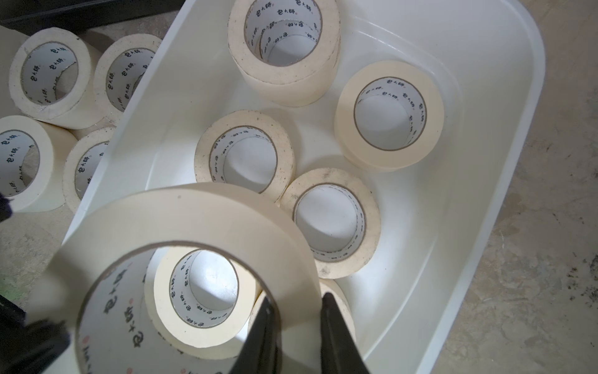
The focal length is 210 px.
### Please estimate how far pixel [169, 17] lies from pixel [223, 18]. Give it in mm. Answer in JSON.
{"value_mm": 137}

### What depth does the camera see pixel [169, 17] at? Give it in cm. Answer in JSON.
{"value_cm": 30.7}

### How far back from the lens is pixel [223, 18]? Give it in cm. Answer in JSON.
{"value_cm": 23.7}

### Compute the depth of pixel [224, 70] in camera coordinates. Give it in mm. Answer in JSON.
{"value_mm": 267}

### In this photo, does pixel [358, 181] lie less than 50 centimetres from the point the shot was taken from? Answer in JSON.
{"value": true}

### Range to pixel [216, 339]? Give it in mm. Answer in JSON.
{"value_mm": 227}

